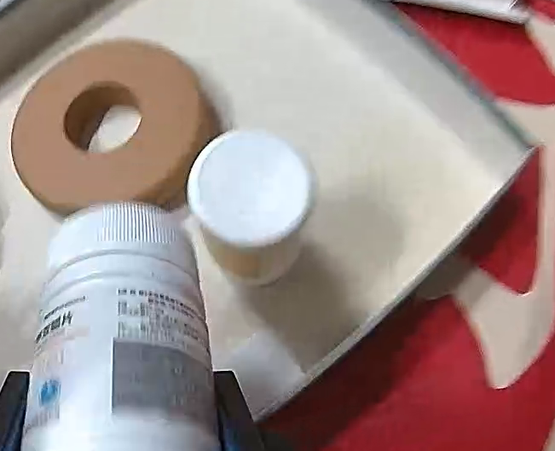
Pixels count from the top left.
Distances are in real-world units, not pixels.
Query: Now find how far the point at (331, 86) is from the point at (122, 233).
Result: 6 inches
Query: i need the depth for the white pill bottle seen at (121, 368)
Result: 3 inches
